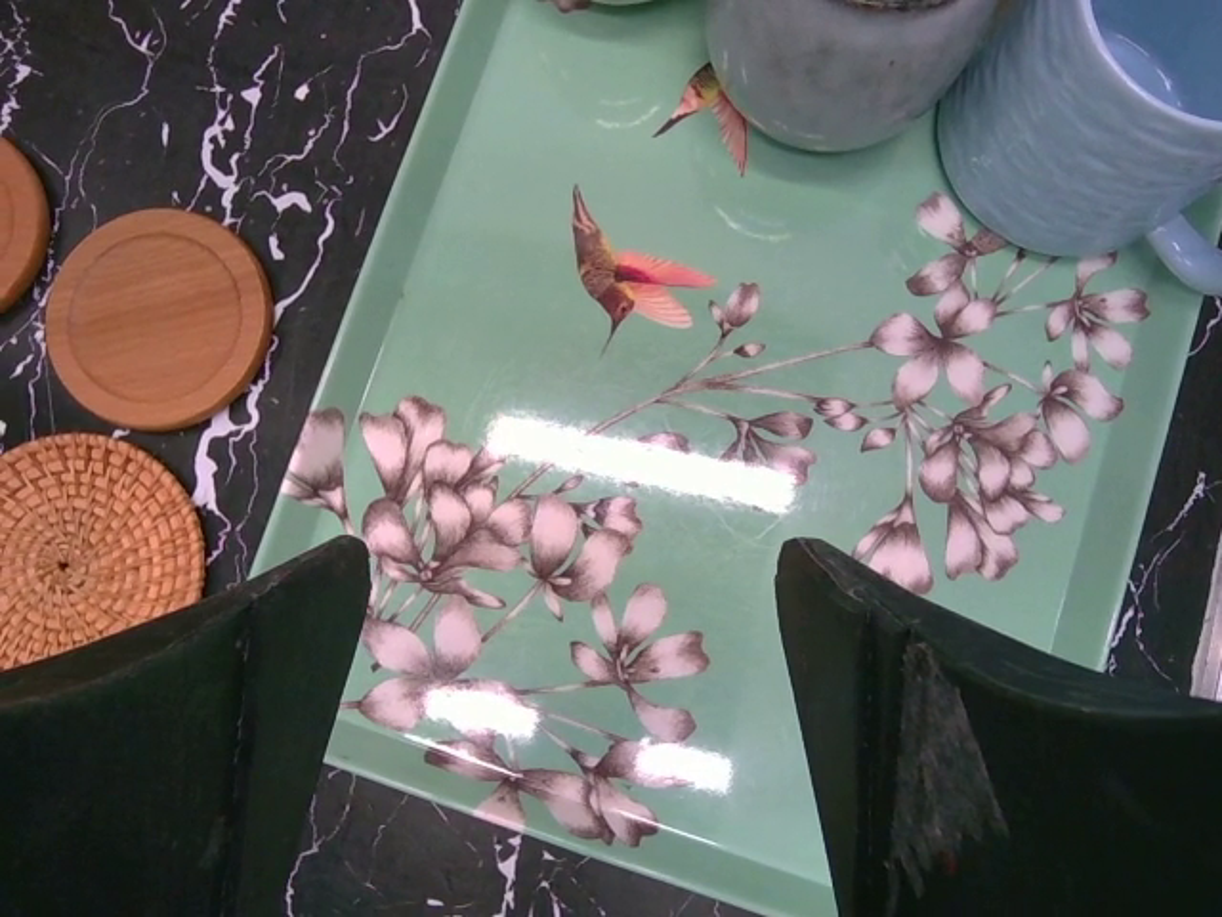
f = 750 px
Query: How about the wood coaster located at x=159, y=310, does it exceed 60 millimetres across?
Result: yes
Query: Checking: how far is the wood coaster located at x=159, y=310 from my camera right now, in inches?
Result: approximately 11.7 inches
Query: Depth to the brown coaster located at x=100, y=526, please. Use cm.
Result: approximately 29.0 centimetres
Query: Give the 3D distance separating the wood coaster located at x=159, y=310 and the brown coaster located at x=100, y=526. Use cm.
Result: approximately 8.8 centimetres
